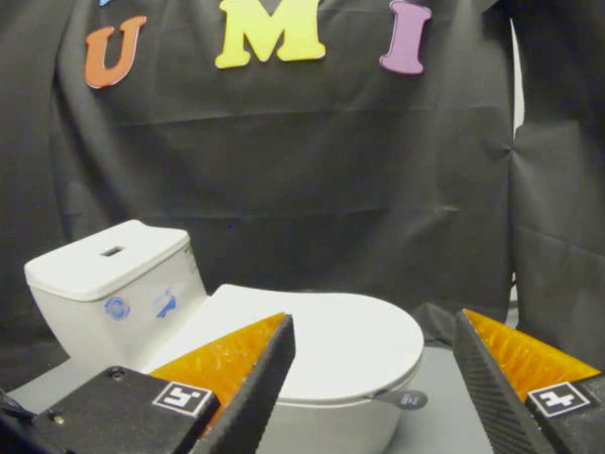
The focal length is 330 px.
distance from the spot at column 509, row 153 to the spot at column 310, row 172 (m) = 0.677
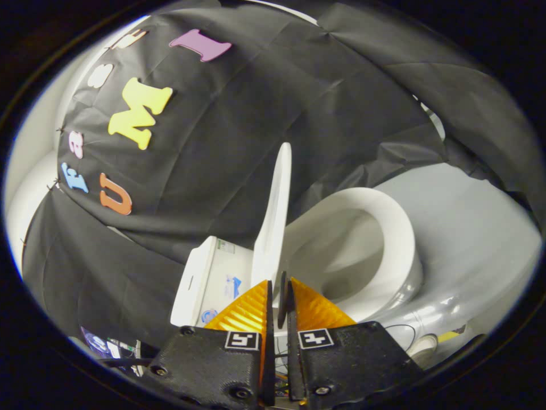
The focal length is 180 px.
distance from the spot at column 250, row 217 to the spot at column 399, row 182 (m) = 0.936
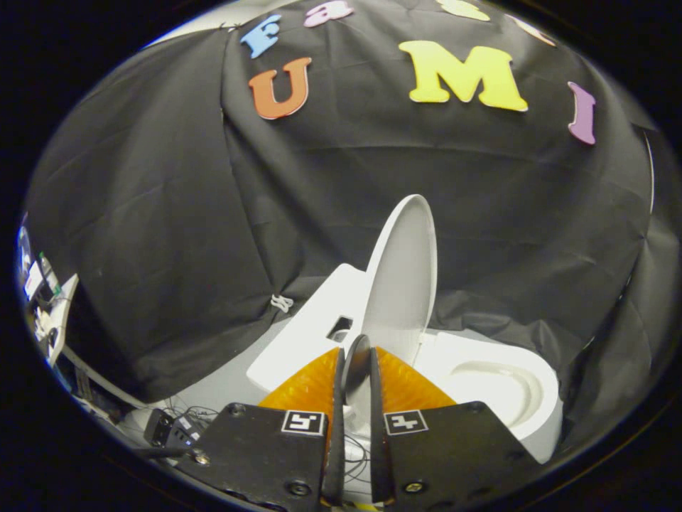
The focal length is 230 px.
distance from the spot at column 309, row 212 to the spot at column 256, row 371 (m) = 0.939
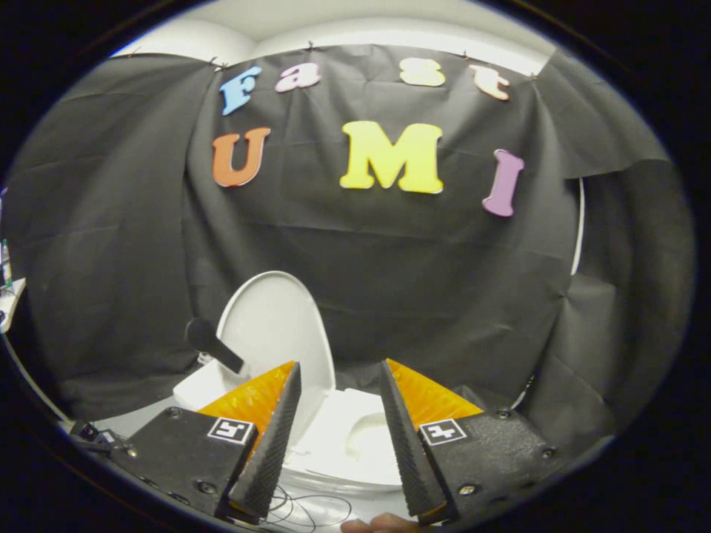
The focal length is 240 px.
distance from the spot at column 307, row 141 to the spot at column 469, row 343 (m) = 1.295
